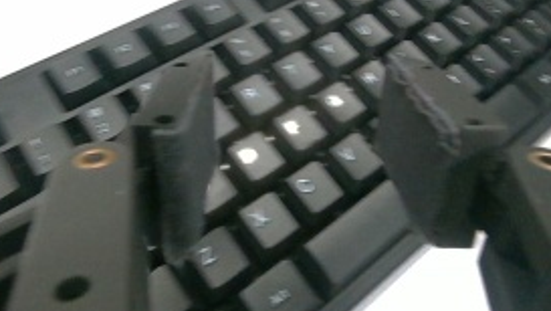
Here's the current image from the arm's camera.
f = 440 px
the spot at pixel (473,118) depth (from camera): 3.3 in
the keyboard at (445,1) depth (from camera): 7.4 in
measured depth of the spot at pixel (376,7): 7.3 in
